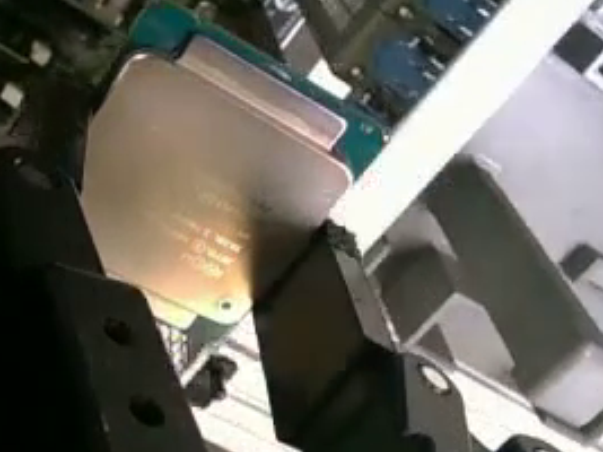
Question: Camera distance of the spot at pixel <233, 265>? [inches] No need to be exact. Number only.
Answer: 6

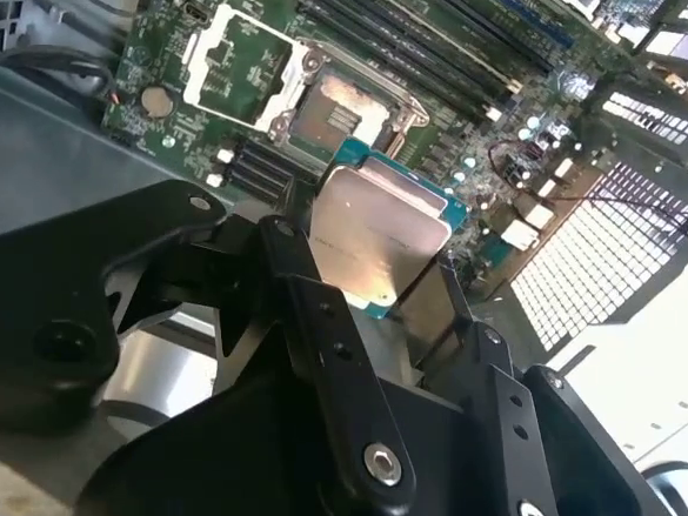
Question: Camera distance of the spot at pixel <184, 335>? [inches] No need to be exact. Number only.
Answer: 9

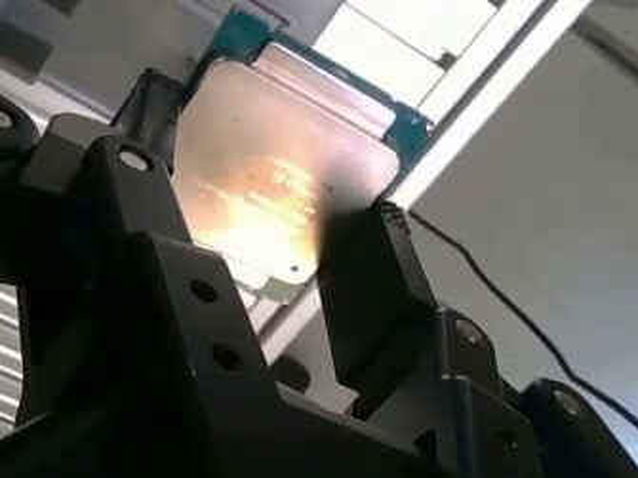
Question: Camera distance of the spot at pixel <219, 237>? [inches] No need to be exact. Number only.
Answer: 6

